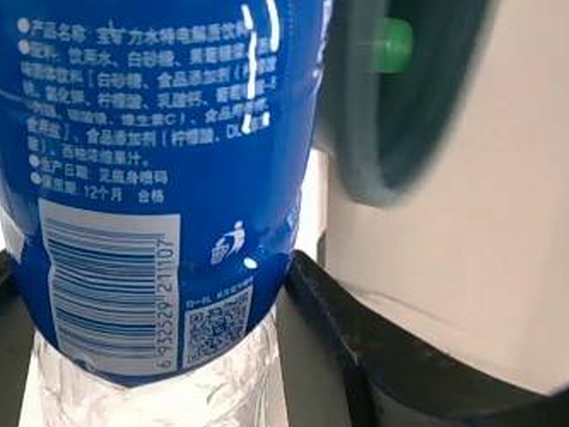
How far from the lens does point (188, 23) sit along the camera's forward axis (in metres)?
0.08

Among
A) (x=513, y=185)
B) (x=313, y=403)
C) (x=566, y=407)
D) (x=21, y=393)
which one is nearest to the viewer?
(x=566, y=407)

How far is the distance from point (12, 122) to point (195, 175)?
2.6 cm

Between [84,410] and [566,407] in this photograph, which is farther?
[84,410]

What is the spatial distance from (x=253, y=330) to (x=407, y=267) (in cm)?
100.3

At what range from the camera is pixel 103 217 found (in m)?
0.09

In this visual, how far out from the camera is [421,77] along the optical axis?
382mm

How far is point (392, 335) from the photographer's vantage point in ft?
0.32

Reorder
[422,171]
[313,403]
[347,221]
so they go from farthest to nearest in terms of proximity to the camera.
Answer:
[347,221] → [422,171] → [313,403]

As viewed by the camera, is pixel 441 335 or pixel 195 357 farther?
pixel 441 335

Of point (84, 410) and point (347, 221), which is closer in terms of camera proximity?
point (84, 410)

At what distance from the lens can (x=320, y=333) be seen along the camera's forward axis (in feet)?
0.32

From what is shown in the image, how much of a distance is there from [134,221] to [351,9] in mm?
119

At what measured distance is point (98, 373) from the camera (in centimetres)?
11.3

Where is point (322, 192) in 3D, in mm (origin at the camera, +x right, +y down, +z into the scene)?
(53, -33, 1032)

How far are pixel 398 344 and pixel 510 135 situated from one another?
81.6cm

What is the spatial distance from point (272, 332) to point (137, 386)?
26 millimetres

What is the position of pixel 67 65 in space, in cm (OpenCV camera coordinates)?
(-2.7, -1.8, 8.0)

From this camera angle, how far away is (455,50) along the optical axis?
0.38 m

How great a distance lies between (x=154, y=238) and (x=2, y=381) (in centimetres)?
3.4

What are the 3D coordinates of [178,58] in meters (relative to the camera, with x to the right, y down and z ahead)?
(-0.013, -0.019, 0.081)

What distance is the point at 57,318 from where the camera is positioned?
0.352 feet

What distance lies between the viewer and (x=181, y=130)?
3.42 inches
